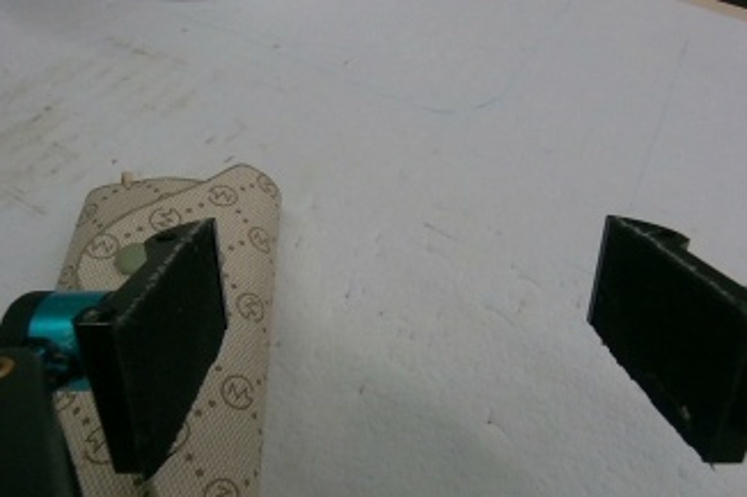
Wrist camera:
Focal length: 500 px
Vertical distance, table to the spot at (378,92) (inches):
0.0
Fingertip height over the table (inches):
1.6
